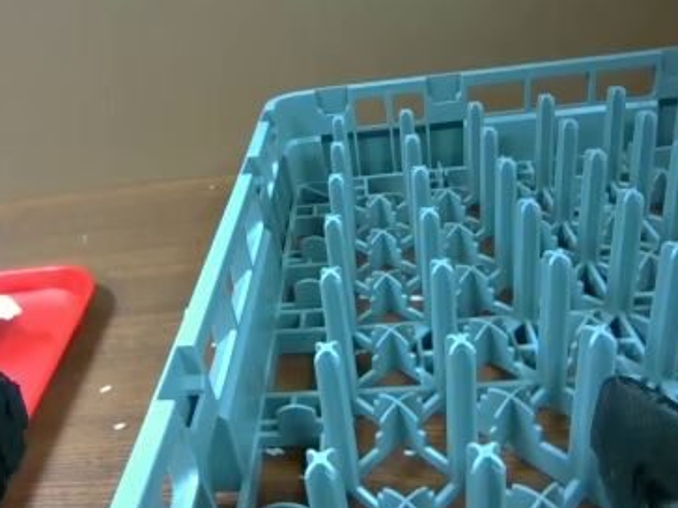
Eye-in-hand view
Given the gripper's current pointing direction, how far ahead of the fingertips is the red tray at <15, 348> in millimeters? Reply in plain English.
Close to 261 mm.
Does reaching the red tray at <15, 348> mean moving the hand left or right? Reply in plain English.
I'd say left.
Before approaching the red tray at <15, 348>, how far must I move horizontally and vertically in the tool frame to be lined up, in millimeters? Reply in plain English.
It's 204 mm to the left and 209 mm down in the gripper's frame.
